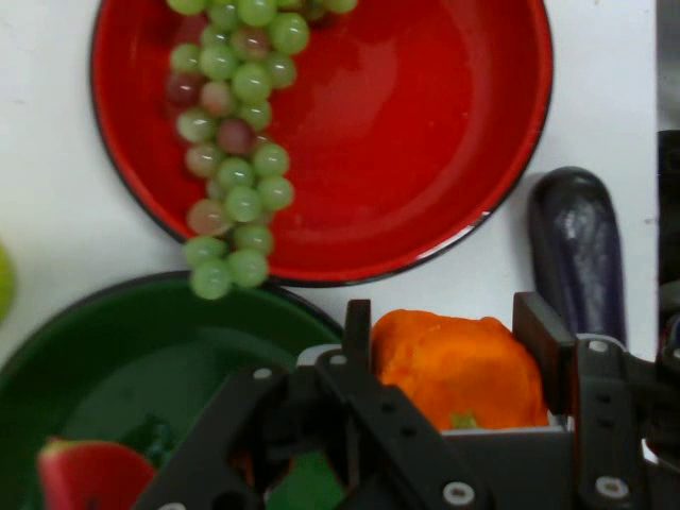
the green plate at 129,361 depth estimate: 33.8 centimetres.
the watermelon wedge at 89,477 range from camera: 26.6 centimetres.
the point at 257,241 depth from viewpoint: 31.2 centimetres.
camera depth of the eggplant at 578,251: 32.0 centimetres.
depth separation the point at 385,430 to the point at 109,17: 23.5 centimetres.
